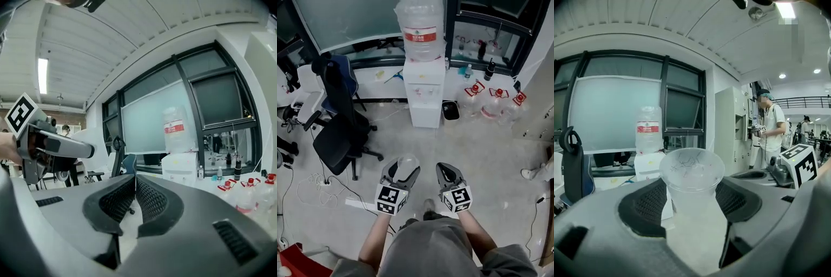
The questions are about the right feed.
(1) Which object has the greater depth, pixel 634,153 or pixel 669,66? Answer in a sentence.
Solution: When pixel 634,153 and pixel 669,66 are compared by camera distance, the farther is pixel 634,153.
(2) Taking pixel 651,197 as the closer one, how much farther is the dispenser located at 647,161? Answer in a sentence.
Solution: From the viewpoint, the dispenser located at 647,161 is farther than pixel 651,197 by approximately 0.57 meters.
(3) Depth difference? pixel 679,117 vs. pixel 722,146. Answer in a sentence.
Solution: Along the optical axis, pixel 679,117 lies beyond pixel 722,146 by 0.24 meters.
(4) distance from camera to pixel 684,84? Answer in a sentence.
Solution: Measured from the camera, pixel 684,84 is 1.62 meters away.
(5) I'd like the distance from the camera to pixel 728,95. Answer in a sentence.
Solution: The distance between the lens and pixel 728,95 is 1.23 meters.
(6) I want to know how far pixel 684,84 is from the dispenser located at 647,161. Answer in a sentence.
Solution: Pixel 684,84 and the dispenser located at 647,161 are 1.73 meters apart.
